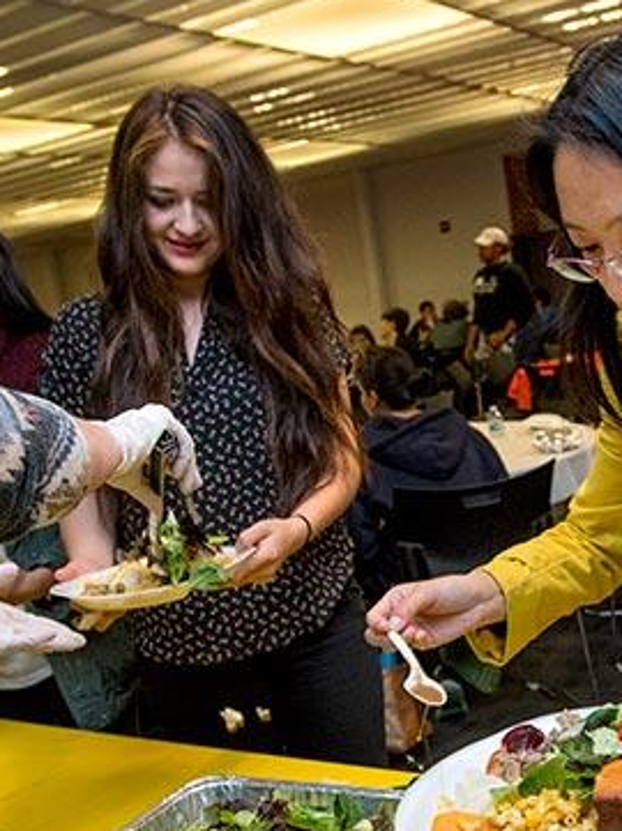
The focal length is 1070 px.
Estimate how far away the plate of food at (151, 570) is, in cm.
167.2
